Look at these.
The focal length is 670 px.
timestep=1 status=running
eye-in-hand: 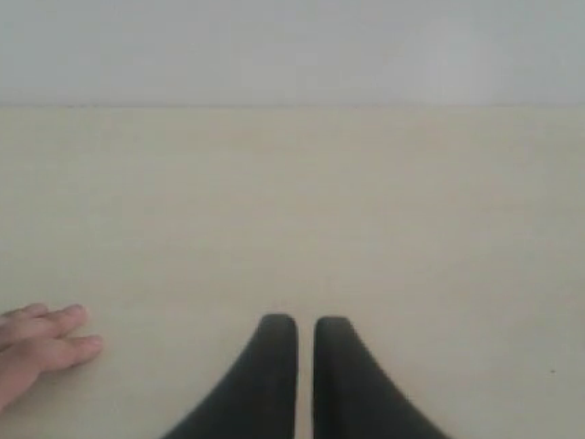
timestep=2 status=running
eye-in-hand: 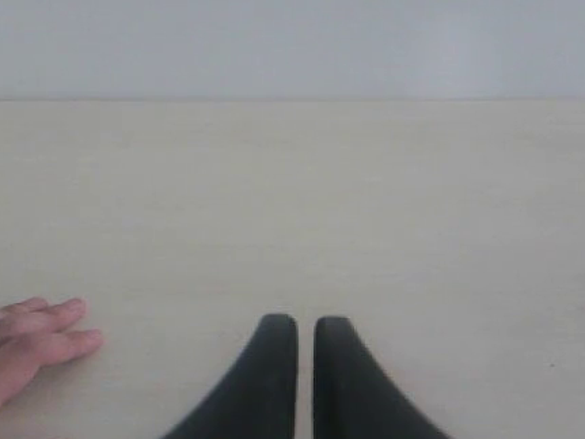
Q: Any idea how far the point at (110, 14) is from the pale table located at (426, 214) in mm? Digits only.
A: 306
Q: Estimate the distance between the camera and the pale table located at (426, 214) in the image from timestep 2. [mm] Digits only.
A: 479
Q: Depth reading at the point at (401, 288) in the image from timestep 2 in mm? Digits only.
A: 416
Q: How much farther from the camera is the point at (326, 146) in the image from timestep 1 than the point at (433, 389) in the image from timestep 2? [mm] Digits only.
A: 216
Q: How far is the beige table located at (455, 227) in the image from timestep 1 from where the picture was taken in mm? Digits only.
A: 472
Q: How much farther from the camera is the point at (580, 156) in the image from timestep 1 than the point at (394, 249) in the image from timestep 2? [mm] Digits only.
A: 105
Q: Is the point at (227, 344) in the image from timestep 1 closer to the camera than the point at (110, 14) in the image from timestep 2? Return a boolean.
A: true
